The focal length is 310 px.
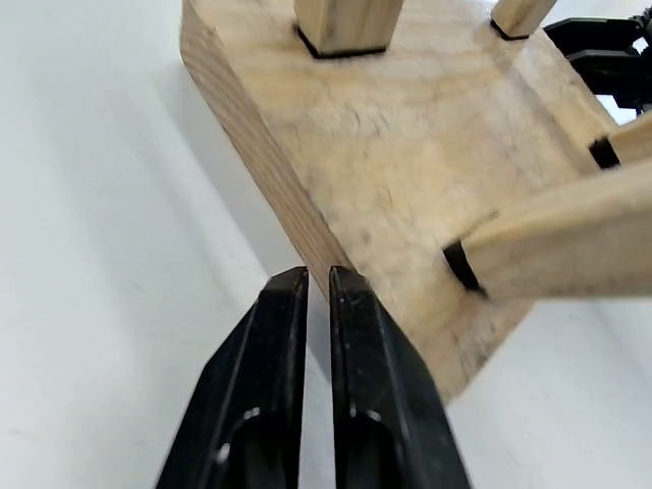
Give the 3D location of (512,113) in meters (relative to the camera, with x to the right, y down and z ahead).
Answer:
(0.099, -0.077, 0.162)

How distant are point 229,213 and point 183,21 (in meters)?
0.079

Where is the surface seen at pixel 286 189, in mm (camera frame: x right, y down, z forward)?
(-13, -24, 106)

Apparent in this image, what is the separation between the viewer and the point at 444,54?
15.8 cm

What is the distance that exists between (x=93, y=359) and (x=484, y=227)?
13.0cm

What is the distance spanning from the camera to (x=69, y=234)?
0.343ft

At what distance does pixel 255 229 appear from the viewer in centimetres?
12.6

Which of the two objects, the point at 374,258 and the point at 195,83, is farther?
the point at 195,83

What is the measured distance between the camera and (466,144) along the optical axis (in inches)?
5.46

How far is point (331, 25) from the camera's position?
11.5 centimetres

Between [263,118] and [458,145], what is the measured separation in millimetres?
87

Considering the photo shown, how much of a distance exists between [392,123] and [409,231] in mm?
50

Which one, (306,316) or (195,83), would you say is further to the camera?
(195,83)

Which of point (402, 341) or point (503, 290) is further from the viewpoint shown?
point (503, 290)

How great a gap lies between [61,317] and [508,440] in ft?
0.550

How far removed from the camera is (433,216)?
11.7 centimetres

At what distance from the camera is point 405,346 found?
6.3cm

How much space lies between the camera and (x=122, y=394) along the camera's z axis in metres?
0.094

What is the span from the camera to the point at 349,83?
0.125 meters

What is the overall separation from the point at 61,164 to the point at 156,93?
0.049 metres

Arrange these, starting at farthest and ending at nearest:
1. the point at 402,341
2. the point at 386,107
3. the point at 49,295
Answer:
the point at 386,107
the point at 49,295
the point at 402,341

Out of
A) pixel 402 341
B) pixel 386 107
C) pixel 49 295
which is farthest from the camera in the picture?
pixel 386 107

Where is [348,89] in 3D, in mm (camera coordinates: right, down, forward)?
(9, -69, 123)
